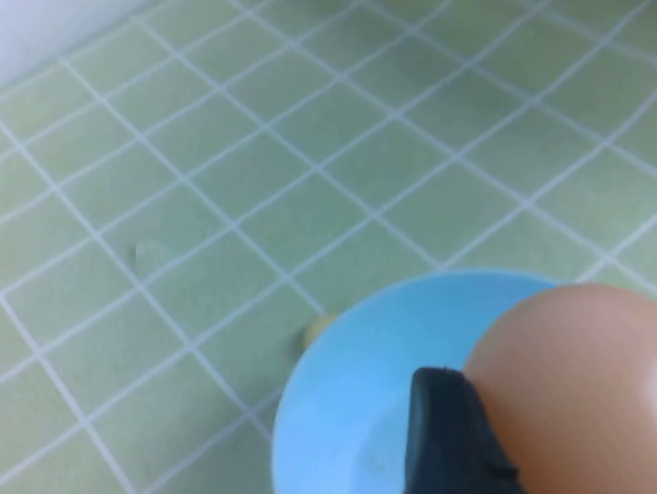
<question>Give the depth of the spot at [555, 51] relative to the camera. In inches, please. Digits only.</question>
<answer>16.0</answer>
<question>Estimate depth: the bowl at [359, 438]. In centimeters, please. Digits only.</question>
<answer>27.4</answer>
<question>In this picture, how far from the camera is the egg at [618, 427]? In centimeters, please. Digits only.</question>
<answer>11.8</answer>
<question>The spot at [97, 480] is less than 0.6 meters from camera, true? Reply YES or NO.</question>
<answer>YES</answer>
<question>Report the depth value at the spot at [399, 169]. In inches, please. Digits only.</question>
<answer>14.6</answer>
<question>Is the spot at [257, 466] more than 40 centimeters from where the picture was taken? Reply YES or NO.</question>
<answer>NO</answer>
